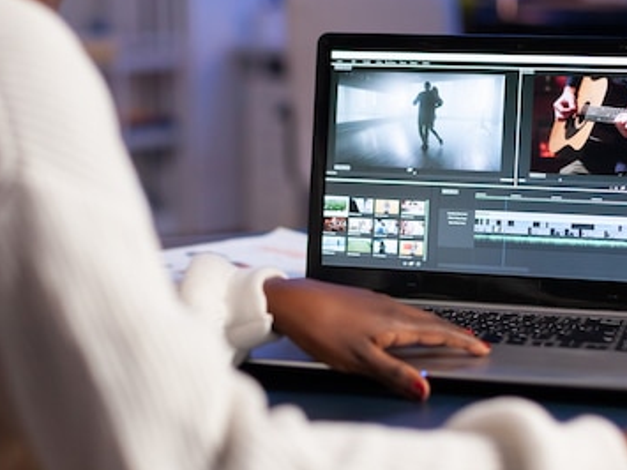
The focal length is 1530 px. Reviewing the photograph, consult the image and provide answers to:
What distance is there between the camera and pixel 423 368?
1267 mm

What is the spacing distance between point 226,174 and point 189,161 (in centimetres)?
20

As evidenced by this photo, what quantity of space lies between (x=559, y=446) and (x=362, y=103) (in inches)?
30.8

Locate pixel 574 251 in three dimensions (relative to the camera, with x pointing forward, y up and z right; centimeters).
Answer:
(147, -2, 25)

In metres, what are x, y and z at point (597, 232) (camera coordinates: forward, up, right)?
(1.47, 0.00, 0.27)

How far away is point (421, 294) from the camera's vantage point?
151cm

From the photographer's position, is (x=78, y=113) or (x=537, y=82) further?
(x=537, y=82)

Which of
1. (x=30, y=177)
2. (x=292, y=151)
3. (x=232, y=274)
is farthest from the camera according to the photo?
(x=292, y=151)

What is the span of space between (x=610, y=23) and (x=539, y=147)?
3520 millimetres

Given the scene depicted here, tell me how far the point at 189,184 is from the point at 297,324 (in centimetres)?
418

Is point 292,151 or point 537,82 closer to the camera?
point 537,82

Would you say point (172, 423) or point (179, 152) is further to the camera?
point (179, 152)

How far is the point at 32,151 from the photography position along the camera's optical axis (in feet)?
2.34

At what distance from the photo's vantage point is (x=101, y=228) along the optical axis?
71 centimetres

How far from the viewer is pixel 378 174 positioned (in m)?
1.51

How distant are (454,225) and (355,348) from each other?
0.93ft

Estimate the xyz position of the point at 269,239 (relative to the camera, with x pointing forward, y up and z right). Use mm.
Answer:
(1894, -5, -54)

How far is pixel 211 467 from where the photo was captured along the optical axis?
2.38 ft

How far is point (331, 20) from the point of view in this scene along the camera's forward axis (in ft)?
14.5

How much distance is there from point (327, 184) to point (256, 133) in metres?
3.94

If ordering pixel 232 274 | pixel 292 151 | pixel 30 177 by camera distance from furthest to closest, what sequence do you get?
pixel 292 151 > pixel 232 274 > pixel 30 177

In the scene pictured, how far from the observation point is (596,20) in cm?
501

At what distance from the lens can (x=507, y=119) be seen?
1.49 metres
